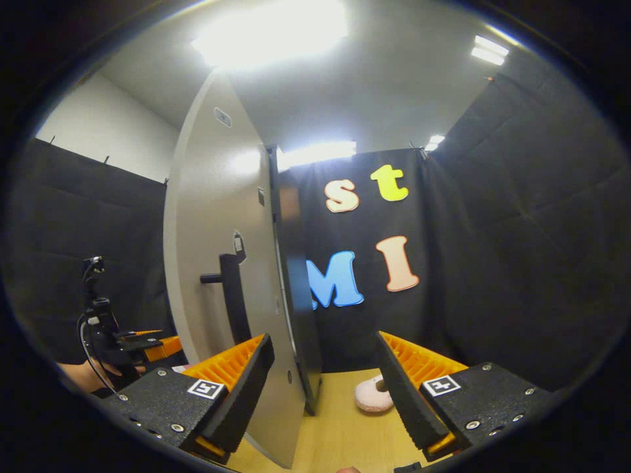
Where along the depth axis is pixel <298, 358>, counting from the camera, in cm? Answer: Approximately 41 cm
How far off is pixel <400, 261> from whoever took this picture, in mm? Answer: Approximately 941 mm
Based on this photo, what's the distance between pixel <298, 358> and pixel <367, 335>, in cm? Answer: Approximately 56 cm
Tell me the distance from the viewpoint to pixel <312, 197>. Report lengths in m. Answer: Approximately 1.16 m
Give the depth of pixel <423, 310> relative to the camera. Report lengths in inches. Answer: Approximately 33 in
